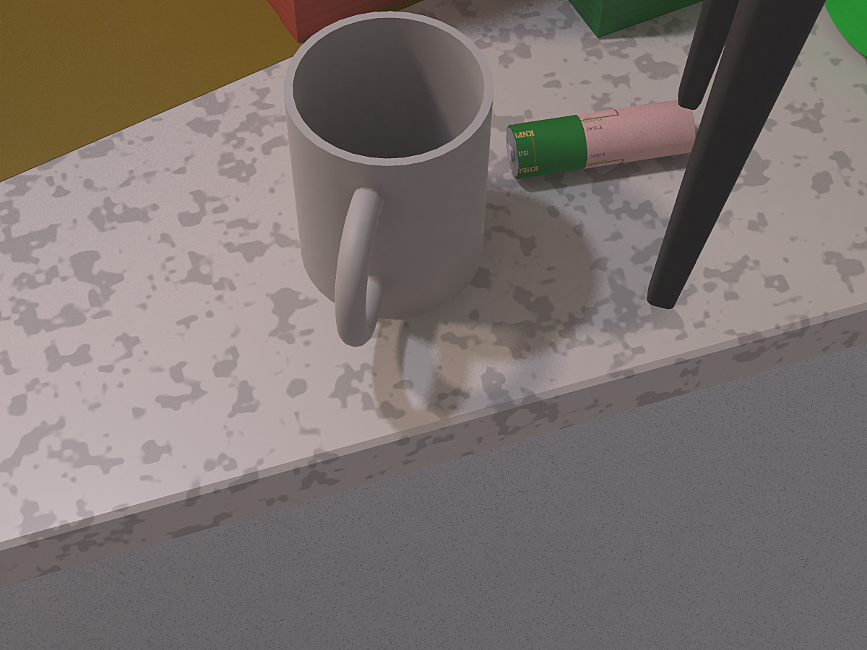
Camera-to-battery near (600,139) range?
approx. 20.7 inches
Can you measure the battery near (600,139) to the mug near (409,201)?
approx. 4.4 inches
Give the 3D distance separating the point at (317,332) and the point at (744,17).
approx. 11.7 inches
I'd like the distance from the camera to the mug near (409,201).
approx. 17.6 inches
